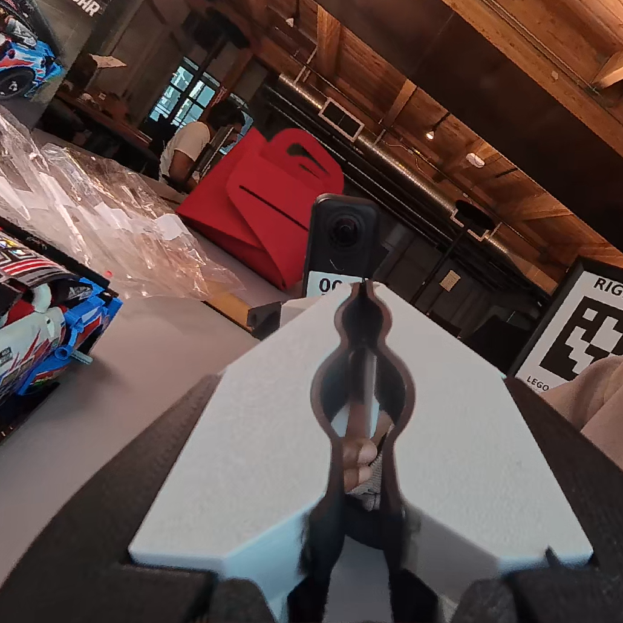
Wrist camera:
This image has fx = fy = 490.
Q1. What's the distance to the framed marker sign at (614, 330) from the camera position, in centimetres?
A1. 76.6 centimetres

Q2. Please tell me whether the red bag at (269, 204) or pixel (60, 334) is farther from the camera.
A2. the red bag at (269, 204)

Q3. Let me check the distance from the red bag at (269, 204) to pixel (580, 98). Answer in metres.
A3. 3.880 metres

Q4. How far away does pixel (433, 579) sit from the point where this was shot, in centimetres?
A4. 6.9 centimetres

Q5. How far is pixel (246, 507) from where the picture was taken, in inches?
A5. 2.8 inches

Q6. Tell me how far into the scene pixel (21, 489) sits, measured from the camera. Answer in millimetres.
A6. 226 millimetres

